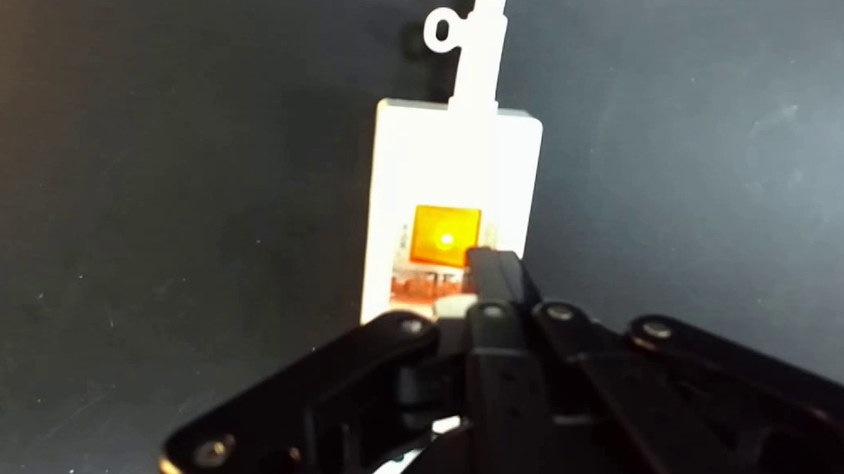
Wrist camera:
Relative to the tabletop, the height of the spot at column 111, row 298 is 0.0 centimetres.
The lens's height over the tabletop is 21.5 centimetres.
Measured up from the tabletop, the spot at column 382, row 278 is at 3.6 centimetres.
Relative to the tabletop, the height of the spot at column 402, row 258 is 3.7 centimetres.
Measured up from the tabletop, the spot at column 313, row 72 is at 0.0 centimetres.
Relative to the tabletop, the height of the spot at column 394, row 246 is 3.6 centimetres.
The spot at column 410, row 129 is 3.7 centimetres above the tabletop.
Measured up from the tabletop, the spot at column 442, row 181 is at 3.7 centimetres.
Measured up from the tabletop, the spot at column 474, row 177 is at 3.8 centimetres.
